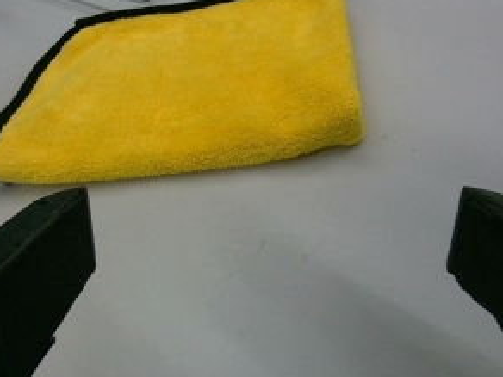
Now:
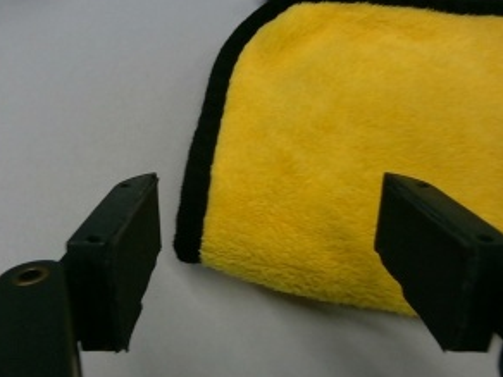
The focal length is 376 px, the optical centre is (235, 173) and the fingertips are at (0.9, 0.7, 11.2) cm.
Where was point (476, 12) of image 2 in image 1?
[188, 9]
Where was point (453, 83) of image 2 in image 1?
[164, 51]
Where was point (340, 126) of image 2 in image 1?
[89, 89]
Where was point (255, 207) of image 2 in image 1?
[23, 139]
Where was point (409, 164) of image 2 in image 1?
[122, 99]
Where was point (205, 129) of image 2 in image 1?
[8, 109]
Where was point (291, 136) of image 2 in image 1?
[57, 100]
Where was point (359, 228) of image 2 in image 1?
[81, 136]
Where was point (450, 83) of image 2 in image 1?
[162, 51]
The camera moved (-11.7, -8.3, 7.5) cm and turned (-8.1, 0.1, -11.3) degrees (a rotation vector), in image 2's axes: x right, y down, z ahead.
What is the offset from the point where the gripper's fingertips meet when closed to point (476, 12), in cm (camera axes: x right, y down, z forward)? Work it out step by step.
Match in image 1: (188, 9)
Lens distortion: small
With the camera's turn undone = (188, 9) rotated by (8.1, -0.1, 11.3) degrees = (225, -65)
Parallax in x = 225 - 476 = -251 px
Pixels from centre = 225 - 235 = -10 px
Depth = (focal length * move right - pixels from centre * move ahead) / parallax = (376 * (-11.7) - (-10) * 7.5) / (-251) = (-4399.2 - (-75)) / (-251) = -4324.2 / (-251) = 17.2 cm
Right of the camera ≈ 11.2 cm
Down from the camera ≈ -7.4 cm
Offset = (right, down, depth) - fingertips = (11.2, -7.4, 17.2) - (0.9, 0.7, 11.2) = (10.3, -8.1, 6.0) cm
Between the fingers? no
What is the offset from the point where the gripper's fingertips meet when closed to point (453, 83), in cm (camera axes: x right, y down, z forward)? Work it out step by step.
Match in image 1: (164, 51)
Lens distortion: small
With the camera's turn undone = (164, 51) rotated by (8.1, -0.1, 11.3) degrees = (191, -23)
Parallax in x = 191 - 453 = -262 px
Pixels from centre = 191 - 235 = -44 px
Depth = (focal length * move right - pixels from centre * move ahead) / parallax = (376 * (-11.7) - (-44) * 7.5) / (-262) = (-4399.2 - (-330)) / (-262) = -4069.2 / (-262) = 15.5 cm
Right of the camera = (x - centre x) * depth / focal length = (453 - 235) * 15.5 / 376 = 9.0 cm
Down from the camera = (y - centre y) * depth / focal length = (83 - 173) * 15.5 / 376 = -3.7 cm
Offset = (right, down, depth) - fingertips = (9.0, -3.7, 15.5) - (0.9, 0.7, 11.2) = (8.1, -4.4, 4.3) cm
Between the fingers? no
